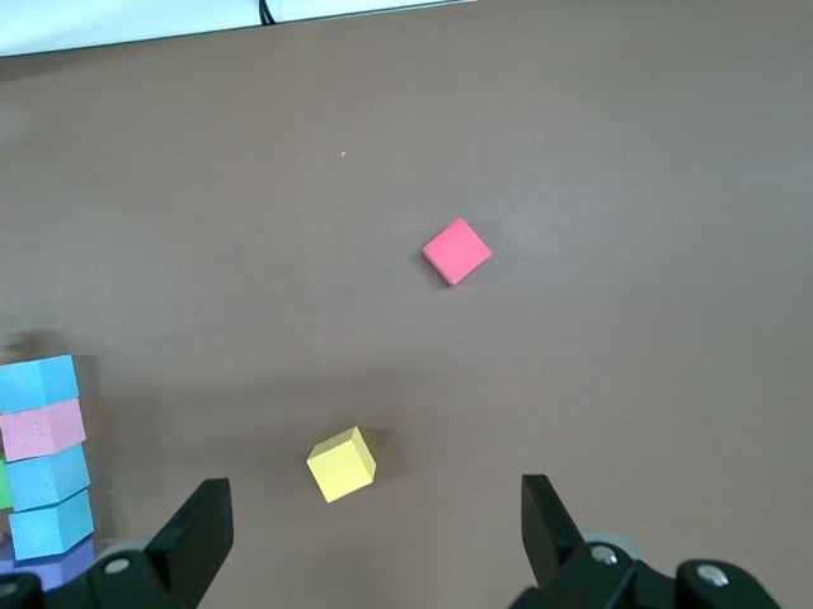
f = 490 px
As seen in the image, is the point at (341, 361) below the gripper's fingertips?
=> No
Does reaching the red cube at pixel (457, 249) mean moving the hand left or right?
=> Right
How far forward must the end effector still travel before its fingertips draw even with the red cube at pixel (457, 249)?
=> Approximately 43.7 cm
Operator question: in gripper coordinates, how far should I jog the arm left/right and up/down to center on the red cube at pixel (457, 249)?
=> Right: 7.3 cm, up: 7.8 cm
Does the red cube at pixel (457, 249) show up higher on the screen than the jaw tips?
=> Yes
